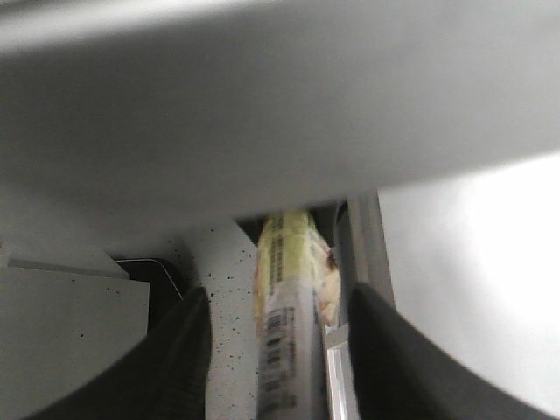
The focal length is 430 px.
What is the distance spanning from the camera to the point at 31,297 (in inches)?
22.98

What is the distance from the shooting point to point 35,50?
40mm

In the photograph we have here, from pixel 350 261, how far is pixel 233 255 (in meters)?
0.892

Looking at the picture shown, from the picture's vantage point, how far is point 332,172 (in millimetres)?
80

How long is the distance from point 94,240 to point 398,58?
6.8cm

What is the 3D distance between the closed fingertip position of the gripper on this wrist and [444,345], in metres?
0.126

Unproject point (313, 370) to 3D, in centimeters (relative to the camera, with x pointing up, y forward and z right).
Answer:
(-3.9, 9.8, 0.7)

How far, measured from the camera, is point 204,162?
7.2cm

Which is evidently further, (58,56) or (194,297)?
(194,297)

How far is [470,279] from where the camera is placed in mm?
206

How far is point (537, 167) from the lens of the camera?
0.635 ft

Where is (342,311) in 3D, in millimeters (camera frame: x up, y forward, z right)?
(-73, 283, 39)

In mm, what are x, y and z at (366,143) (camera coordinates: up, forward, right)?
(9, 69, 13)

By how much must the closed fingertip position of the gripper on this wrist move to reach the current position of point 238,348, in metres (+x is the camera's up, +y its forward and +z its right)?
(-0.325, 0.922, -0.110)

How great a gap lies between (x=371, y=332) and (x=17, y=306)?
1.975 ft

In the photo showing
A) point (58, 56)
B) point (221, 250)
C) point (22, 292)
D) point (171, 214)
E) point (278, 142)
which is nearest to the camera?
point (58, 56)

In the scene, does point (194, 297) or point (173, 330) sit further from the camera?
point (194, 297)

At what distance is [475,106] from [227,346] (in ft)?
3.485

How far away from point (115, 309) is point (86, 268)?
89mm

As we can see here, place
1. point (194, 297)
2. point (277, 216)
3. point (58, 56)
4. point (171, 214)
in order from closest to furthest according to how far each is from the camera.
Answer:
point (58, 56) < point (171, 214) < point (194, 297) < point (277, 216)

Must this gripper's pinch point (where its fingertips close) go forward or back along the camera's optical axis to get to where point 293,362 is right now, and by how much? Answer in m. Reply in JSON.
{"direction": "back", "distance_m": 0.019}

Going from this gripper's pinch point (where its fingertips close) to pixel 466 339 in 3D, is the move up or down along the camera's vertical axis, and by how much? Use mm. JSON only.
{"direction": "down", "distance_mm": 33}

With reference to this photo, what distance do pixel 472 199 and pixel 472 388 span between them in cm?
16.0

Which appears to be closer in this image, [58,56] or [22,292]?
[58,56]

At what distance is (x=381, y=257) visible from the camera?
0.246 meters

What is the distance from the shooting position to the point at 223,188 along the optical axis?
3.24 inches

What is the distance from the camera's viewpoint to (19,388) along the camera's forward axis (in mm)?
541
